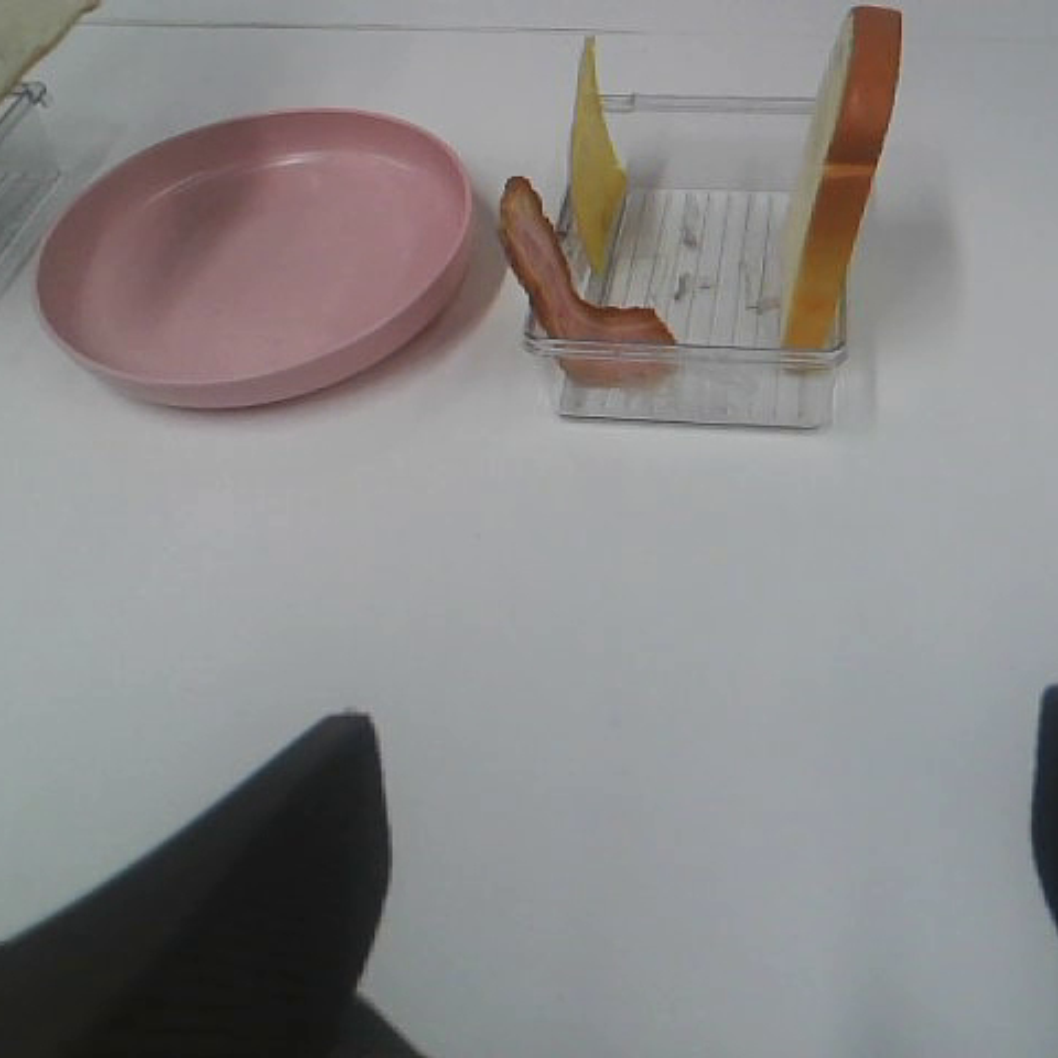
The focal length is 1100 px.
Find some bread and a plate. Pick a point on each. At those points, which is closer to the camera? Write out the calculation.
Bread: at (856, 98), depth ≈ 41.4 cm
Plate: at (258, 254), depth ≈ 55.8 cm
Compare the depths: 41.4 < 55.8
Closer: bread
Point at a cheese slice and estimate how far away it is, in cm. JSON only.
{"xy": [596, 175], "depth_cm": 54.0}
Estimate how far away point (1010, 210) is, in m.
0.568
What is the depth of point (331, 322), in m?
0.524
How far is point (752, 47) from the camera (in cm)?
67.7
